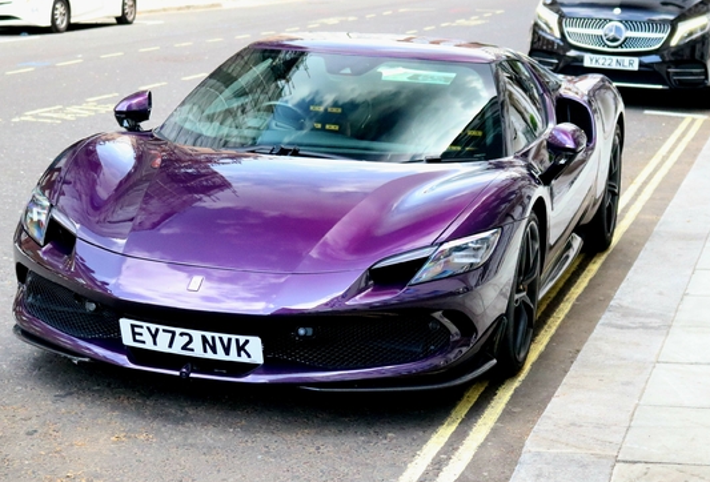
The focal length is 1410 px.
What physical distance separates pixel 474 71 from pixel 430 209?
141 centimetres

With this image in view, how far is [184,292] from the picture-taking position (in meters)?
4.96

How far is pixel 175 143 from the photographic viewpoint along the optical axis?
6.20 metres

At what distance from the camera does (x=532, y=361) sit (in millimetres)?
6104

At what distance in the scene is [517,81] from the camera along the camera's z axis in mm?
6828

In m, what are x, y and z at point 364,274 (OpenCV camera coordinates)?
(0.03, 0.12, 5.01)

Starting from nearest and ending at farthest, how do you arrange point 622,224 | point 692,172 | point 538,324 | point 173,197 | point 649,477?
point 649,477, point 173,197, point 538,324, point 622,224, point 692,172

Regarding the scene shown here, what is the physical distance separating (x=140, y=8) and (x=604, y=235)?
23.8 meters

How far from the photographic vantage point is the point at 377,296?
16.3ft

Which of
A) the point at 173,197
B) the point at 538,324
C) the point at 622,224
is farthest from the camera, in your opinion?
the point at 622,224

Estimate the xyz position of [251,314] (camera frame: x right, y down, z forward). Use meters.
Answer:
(-0.36, 0.26, 4.89)

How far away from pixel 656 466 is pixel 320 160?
6.44 ft

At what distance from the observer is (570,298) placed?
24.0ft

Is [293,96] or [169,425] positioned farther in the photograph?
[293,96]

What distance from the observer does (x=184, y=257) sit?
5.09 meters

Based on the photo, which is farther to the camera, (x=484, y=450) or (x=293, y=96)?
(x=293, y=96)

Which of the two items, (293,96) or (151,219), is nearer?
(151,219)

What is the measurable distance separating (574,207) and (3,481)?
11.6 ft

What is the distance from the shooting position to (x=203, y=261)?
5.06 meters

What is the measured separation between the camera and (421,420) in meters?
5.25

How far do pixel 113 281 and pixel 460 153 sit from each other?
1.71 meters

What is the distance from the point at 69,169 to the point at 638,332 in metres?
2.69

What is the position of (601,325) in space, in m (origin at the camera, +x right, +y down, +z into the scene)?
(1.15, 0.40, 6.60)
